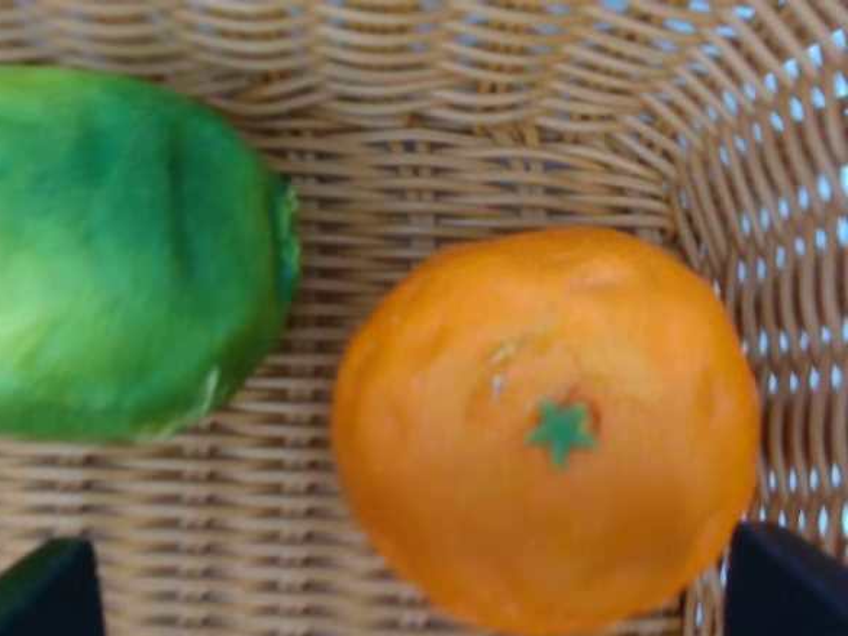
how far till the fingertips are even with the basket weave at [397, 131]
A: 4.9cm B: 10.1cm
B: 10.1cm
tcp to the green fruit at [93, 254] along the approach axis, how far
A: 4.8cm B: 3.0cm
B: 3.0cm
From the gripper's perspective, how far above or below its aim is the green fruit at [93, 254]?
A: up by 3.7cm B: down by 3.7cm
A: up by 3.7cm
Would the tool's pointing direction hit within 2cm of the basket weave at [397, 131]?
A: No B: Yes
A: No
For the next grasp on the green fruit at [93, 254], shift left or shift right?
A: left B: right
A: left
